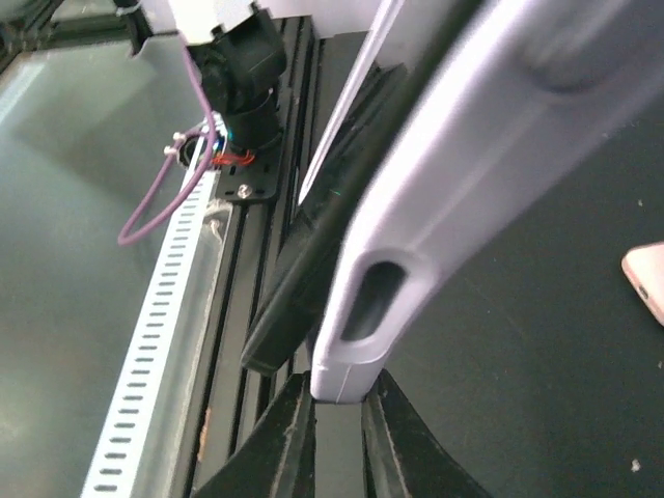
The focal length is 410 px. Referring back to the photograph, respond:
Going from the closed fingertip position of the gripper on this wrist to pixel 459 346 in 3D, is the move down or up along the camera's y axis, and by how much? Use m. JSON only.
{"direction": "down", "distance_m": 0.045}

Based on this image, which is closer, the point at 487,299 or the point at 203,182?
the point at 487,299

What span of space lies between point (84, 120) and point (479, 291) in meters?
0.586

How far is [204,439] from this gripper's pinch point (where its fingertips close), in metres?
0.271

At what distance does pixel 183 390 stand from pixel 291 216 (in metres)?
0.201

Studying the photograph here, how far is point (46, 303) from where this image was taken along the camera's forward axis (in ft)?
1.349

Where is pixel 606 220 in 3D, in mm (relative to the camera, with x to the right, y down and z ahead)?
(264, -28, 380)

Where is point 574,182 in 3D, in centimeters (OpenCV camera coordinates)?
(25.2, -7.0, 41.1)

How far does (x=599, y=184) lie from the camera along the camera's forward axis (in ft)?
1.332

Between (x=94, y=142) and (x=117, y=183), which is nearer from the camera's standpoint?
(x=117, y=183)

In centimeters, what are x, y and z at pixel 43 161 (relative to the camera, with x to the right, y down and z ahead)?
(-38.8, -12.1, 54.7)

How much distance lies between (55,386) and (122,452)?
0.098 metres

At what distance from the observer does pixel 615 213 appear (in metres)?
0.384

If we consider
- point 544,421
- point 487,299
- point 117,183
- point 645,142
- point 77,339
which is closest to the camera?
point 544,421

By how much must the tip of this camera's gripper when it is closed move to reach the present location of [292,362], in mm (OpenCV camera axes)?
(-33, 63, 252)

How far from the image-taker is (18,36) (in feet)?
2.555

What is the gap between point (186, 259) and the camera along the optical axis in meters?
0.420

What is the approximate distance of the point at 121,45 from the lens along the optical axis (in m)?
0.708

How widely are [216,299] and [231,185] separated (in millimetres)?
141

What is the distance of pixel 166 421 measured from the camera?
0.330 meters

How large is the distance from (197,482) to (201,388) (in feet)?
0.232

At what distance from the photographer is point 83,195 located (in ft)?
1.629

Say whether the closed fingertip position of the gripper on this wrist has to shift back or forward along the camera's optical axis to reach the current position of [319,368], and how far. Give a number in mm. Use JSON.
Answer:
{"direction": "back", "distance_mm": 22}

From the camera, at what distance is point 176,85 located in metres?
0.608

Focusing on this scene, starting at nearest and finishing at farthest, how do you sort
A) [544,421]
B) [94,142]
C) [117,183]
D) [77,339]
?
[544,421]
[77,339]
[117,183]
[94,142]

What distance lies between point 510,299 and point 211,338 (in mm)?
267
